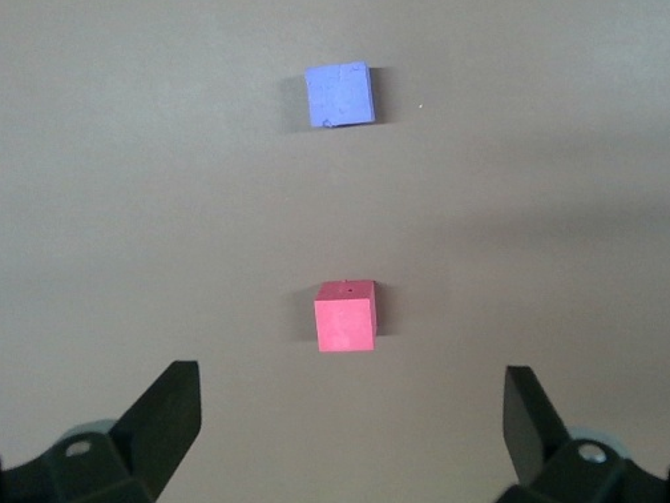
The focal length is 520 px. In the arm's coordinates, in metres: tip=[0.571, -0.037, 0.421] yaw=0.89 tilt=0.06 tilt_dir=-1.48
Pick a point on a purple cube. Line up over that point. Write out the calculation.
Purple cube: at (339, 95)
Where the gripper would land: (391, 207)
Error right in the image ≈ -0.048 m
Error up in the image ≈ 0.122 m
Image right, in the arm's axes = (cos(yaw), sin(yaw)) = (cos(0.89), sin(0.89)) = (0.629, 0.777)
Image up, in the arm's axes = (-sin(yaw), cos(yaw)) = (-0.777, 0.629)
Move = error right × image right + error up × image up = -0.048 × (0.629, 0.777) + 0.122 × (-0.777, 0.629) = (-0.125, 0.039) m
Target = tip + move = (0.571, -0.037) + (-0.125, 0.039) = (0.446, 0.002) m
Length of the move = √((-0.125)² + 0.039²) = 0.131 m
Lined up to begin with (within 0.02 m)? 0.131 ≥ 0.02, so no
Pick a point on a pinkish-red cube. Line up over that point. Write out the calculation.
Pinkish-red cube: at (344, 318)
Where the gripper would land: (391, 207)
Error right in the image ≈ -0.051 m
Error up in the image ≈ -0.112 m
Image right, in the arm's axes = (cos(yaw), sin(yaw)) = (cos(0.89), sin(0.89)) = (0.629, 0.777)
Image up, in the arm's axes = (-sin(yaw), cos(yaw)) = (-0.777, 0.629)
Move = error right × image right + error up × image up = -0.051 × (0.629, 0.777) + (-0.112) × (-0.777, 0.629) = (0.055, -0.110) m
Target = tip + move = (0.571, -0.037) + (0.055, -0.110) = (0.626, -0.147) m
Length of the move = √(0.055² + (-0.110)²) = 0.123 m
Lined up to begin with (within 0.02 m)? 0.123 ≥ 0.02, so no
